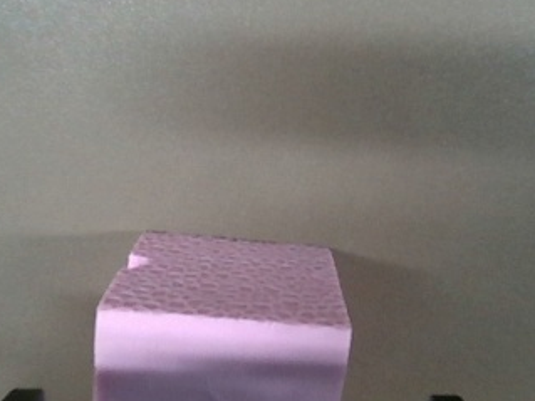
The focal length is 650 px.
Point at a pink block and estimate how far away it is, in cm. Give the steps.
Position in the image: (223, 336)
Endpoints: (96, 379), (339, 397)
Span in the image = sqrt((339 - 96)**2 + (397 - 379)**2) = 244 px
Actual span ~ 5.8 cm
Depth = focal length * actual span / span in the image = 650 * 5.8 / 244 = 15.5 cm
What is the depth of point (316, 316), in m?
0.158
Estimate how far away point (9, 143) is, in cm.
19.9
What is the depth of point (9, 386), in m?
0.219
